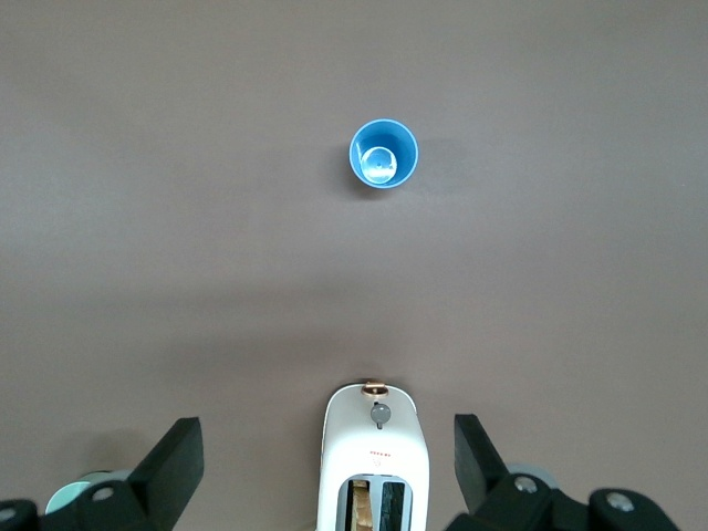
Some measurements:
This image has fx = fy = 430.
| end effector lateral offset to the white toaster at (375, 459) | 3.5 cm to the right |
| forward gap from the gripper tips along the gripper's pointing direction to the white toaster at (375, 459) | 30.9 cm |
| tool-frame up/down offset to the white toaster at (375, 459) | 20.1 cm down |
